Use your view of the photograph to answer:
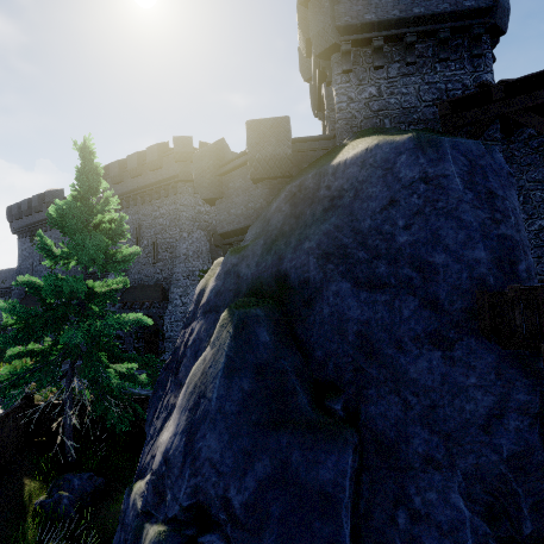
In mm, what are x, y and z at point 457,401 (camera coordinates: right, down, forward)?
(3143, 2185, 6564)

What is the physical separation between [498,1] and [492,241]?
8646mm

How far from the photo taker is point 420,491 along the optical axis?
6221 mm

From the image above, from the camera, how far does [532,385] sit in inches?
254

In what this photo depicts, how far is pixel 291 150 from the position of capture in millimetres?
11471

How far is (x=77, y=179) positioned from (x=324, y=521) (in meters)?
12.1

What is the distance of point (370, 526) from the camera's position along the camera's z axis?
6288 mm

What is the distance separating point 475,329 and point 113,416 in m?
10.4

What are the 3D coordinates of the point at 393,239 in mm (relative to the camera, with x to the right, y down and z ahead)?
(2524, -682, 7922)

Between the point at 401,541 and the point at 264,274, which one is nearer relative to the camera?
the point at 401,541

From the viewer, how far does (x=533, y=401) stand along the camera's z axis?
637 centimetres

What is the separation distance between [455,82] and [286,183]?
629 cm

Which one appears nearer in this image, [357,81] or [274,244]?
[274,244]

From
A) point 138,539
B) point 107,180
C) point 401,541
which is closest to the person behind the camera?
point 401,541

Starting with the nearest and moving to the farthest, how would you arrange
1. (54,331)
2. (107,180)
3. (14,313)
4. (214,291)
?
(214,291) → (14,313) → (54,331) → (107,180)

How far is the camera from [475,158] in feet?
27.7

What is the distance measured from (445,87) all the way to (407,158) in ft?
17.2

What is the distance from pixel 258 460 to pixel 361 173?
21.5 feet

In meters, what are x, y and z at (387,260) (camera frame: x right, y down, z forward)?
(2.37, -0.26, 7.82)

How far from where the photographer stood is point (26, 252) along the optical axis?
43519 millimetres

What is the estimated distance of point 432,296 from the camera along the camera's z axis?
7.29m

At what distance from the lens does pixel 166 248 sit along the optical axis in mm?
29141

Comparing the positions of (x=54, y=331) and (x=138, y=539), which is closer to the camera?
(x=138, y=539)
